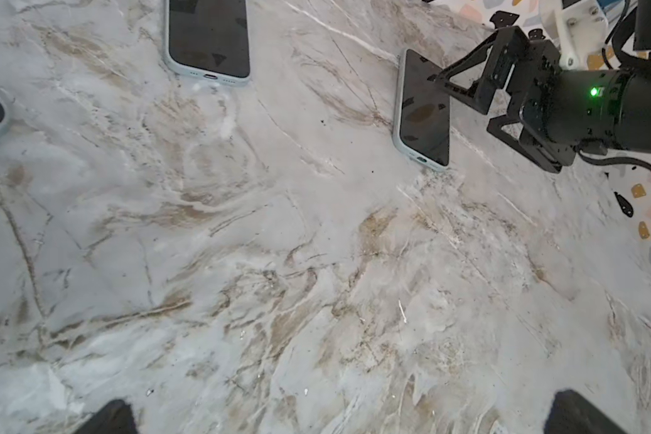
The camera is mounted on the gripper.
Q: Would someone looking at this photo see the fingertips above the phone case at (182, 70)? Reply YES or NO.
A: NO.
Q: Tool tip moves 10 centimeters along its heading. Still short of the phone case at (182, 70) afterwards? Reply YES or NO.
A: YES
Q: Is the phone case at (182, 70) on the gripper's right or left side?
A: That's left.
